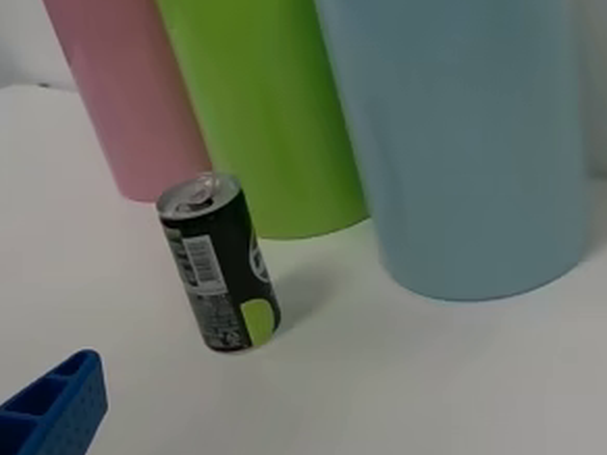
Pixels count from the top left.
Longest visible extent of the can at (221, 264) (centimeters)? ~11.2 cm.
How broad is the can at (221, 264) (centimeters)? ~4.9 cm.
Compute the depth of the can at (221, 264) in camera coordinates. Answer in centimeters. ~48.6 cm.
